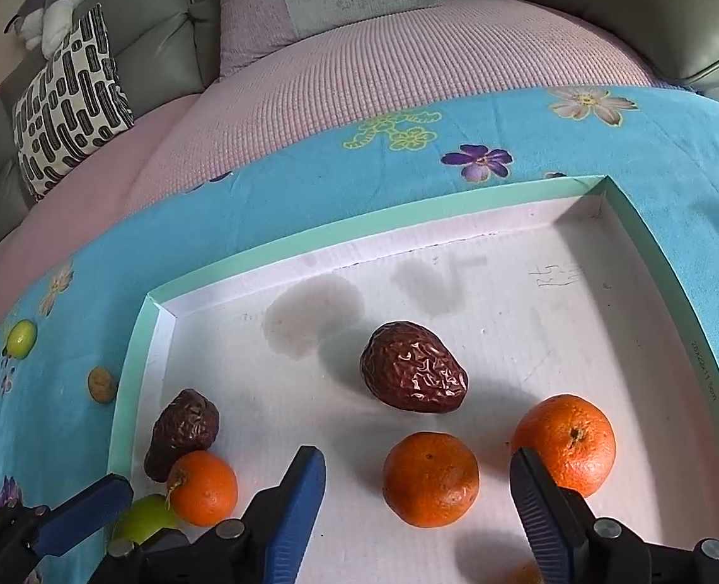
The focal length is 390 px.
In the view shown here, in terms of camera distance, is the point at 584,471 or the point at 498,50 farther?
the point at 498,50

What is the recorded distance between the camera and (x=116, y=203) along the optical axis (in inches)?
20.96

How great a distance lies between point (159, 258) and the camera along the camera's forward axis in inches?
12.25

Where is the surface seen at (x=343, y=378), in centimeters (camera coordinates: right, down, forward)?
(-0.8, 4.1, 18.2)

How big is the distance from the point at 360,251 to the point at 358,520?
14.0 centimetres

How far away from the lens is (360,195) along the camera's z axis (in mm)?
260

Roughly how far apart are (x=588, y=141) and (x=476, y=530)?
0.265 metres

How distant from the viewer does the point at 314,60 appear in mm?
477

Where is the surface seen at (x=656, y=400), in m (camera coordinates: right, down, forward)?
(0.127, 0.042, 0.125)

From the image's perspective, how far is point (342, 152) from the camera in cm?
30.4

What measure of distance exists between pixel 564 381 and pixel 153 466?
207mm

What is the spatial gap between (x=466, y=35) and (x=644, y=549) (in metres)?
0.523

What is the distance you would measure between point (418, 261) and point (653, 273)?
0.123 metres

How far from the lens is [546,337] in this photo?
16.0 cm

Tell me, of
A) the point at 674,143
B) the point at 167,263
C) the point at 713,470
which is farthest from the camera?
the point at 167,263

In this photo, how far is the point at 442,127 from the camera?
0.286 meters

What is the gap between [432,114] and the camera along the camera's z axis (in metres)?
0.303

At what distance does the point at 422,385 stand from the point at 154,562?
11.2cm

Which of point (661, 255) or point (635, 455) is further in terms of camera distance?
point (661, 255)

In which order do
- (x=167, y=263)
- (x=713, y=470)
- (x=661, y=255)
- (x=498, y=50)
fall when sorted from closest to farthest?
(x=713, y=470), (x=661, y=255), (x=167, y=263), (x=498, y=50)

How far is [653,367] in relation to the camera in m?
0.134

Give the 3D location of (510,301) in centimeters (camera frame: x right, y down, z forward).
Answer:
(7.3, 0.3, 17.7)

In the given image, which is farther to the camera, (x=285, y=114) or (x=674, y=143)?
(x=285, y=114)
